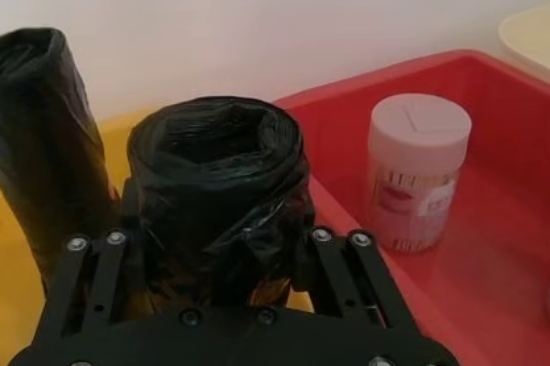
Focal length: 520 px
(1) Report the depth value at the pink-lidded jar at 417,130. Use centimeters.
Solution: 27.4 cm
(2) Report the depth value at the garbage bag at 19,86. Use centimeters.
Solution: 18.7 cm
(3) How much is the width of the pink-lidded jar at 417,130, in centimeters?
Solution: 4.6 cm
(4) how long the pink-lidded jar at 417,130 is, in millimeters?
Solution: 93 mm
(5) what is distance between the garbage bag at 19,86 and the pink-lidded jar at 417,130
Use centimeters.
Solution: 20.1 cm
